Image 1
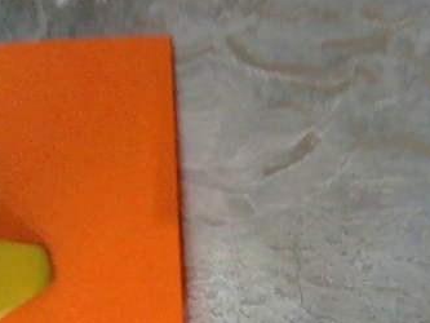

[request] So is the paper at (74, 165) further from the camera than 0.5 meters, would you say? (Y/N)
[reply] N
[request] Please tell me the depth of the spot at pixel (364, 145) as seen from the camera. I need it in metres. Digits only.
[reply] 0.146
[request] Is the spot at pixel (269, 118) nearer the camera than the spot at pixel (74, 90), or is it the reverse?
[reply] spot at pixel (269, 118)
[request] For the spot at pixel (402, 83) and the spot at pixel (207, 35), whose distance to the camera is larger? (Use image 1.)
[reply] spot at pixel (207, 35)
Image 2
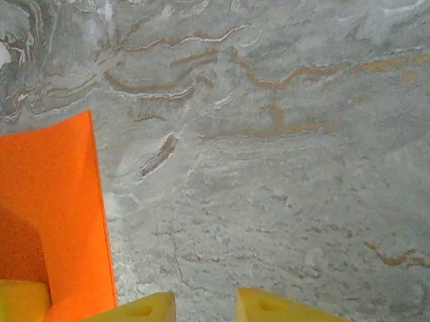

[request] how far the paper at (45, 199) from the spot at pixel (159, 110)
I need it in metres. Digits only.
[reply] 0.090
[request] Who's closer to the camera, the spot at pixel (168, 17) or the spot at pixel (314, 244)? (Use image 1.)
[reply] spot at pixel (314, 244)
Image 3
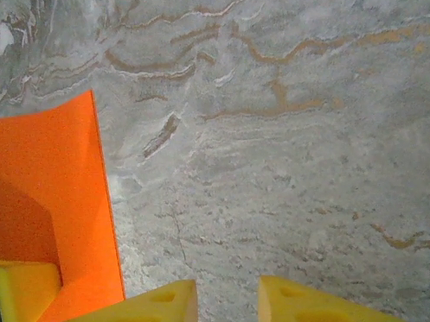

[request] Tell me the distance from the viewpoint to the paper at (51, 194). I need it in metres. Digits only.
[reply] 0.181
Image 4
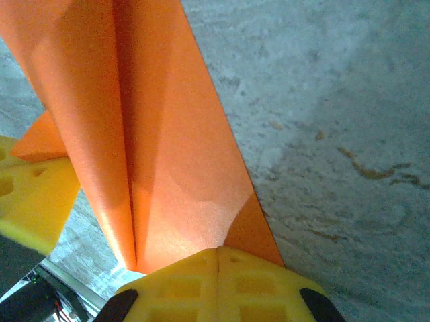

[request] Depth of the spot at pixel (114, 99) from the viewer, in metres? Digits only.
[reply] 0.075
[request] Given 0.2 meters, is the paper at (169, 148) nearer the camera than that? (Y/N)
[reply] Y
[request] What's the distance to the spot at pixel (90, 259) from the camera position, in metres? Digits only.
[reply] 0.210
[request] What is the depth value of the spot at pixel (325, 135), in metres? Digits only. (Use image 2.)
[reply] 0.106
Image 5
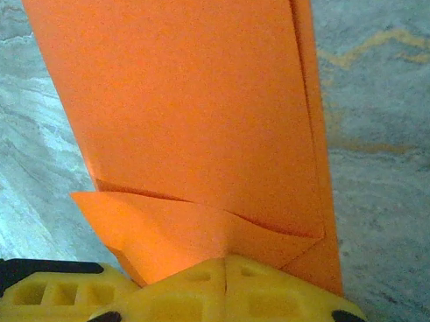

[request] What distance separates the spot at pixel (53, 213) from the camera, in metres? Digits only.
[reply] 0.195
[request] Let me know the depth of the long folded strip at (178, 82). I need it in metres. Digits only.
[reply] 0.079
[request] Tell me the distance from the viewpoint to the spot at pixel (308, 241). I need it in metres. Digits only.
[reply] 0.071
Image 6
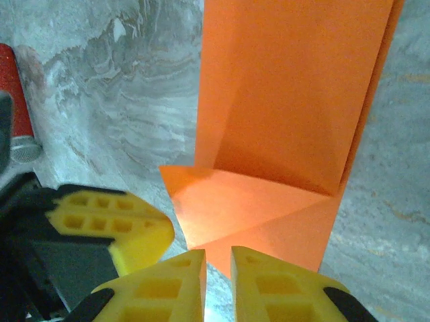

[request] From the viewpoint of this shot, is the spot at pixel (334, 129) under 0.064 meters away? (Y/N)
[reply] N
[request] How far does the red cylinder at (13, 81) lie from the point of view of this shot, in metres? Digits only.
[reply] 0.493
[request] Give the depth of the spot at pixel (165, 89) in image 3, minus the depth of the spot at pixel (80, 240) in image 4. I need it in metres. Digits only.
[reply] -0.072
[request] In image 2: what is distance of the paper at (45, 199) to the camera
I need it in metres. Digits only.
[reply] 0.187
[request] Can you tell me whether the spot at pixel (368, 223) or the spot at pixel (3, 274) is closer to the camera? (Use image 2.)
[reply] spot at pixel (368, 223)
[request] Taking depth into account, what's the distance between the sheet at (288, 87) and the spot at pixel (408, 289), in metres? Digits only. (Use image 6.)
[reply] 0.099
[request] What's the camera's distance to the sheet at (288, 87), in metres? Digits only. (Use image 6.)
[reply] 0.124
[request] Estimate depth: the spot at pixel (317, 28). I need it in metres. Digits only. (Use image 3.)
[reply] 0.093
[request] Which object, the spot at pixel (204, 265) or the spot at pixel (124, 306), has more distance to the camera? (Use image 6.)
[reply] spot at pixel (204, 265)
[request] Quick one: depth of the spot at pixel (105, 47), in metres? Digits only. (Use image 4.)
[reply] 0.065
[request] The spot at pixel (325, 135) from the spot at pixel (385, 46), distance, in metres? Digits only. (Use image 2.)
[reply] 0.027
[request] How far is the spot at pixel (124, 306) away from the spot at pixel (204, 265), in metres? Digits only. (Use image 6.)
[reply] 0.036
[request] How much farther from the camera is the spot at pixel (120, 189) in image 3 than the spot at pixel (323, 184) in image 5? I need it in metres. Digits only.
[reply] 0.087
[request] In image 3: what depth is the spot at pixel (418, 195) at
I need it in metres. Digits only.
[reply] 0.080
